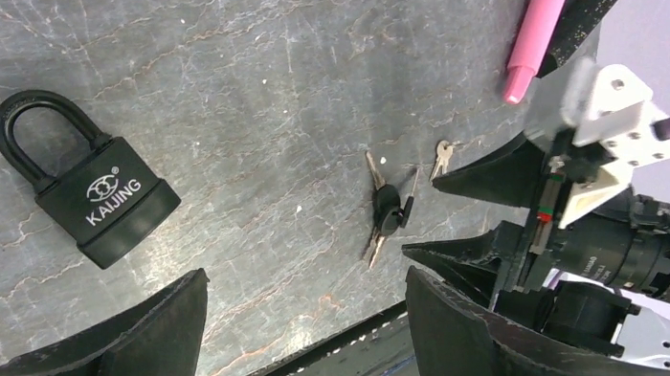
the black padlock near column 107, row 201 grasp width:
5 centimetres.
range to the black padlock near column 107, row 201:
21 centimetres.
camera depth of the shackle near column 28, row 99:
19 centimetres.
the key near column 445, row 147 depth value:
42 centimetres.
